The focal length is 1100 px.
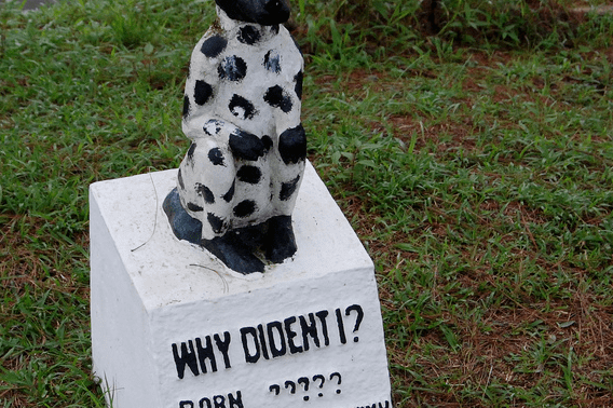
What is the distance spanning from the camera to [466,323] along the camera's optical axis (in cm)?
401

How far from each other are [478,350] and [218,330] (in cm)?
131

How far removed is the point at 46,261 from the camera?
4.23 meters

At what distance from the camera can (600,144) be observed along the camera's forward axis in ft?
16.2

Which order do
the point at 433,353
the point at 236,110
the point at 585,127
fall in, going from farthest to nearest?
the point at 585,127
the point at 433,353
the point at 236,110

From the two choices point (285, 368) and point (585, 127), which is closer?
point (285, 368)

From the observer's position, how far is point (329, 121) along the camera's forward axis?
5054 mm

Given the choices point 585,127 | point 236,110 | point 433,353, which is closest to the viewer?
point 236,110

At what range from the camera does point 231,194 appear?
9.55ft

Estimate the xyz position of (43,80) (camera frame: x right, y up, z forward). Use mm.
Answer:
(-1258, 591, 5273)

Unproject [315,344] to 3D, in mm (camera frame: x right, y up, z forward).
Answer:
(25, -387, 3015)

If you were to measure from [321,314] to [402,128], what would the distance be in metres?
2.21

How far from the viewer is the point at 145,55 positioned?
5.54 m

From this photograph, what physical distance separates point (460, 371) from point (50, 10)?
3323 mm

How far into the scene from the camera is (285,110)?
290 centimetres

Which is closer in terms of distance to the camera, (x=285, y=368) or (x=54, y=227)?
(x=285, y=368)

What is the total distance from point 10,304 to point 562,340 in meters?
2.01

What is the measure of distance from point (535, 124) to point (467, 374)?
5.49ft

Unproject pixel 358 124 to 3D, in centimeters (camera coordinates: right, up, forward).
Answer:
(24, 36, 503)

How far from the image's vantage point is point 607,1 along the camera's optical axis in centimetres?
620

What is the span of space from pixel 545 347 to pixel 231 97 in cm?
167

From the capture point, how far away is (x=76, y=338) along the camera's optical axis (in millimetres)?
3889

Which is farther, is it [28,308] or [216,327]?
[28,308]
